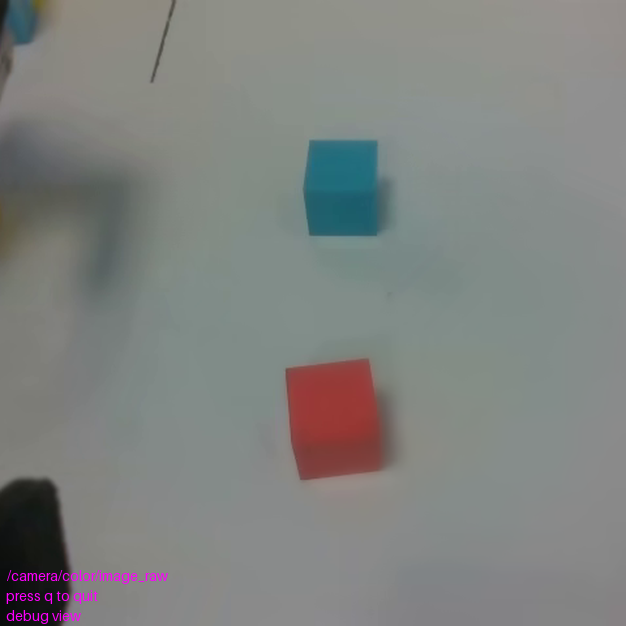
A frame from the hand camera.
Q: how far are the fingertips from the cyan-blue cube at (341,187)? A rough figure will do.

Around 13 inches to the cyan-blue cube at (341,187).

